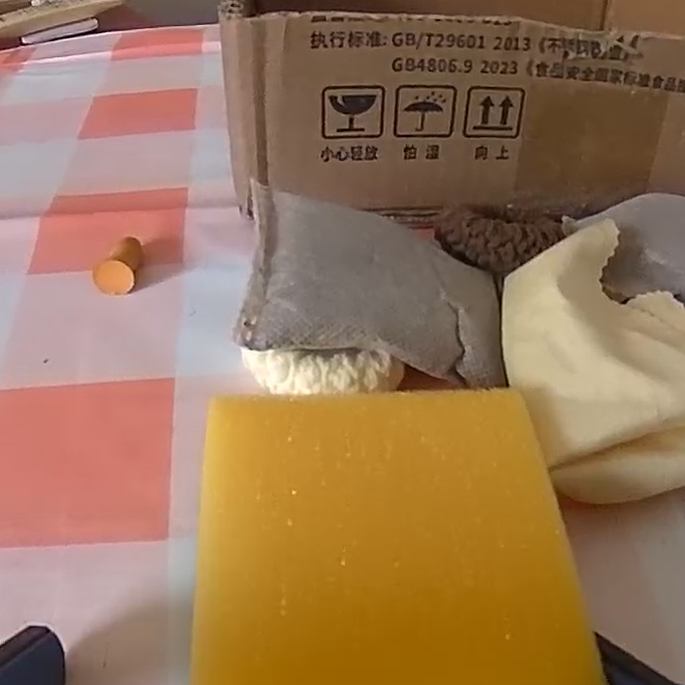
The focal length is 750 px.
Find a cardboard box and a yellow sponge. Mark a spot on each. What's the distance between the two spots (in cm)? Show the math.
Cardboard box: pixel (395, 70), depth ~ 21.4 cm
Yellow sponge: pixel (395, 661), depth ~ 11.0 cm
Difference across the image ~ 15.3 cm
Depth difference = 21.4 - 11.0 = 10.4 cm
Straight-line distance = sqrt(difference across the image**2 + depth difference**2) = sqrt(15.3**2 + 10.4**2) = 18.5 cm
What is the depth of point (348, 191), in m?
0.247
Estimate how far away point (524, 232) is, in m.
0.216
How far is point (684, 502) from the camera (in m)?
0.176
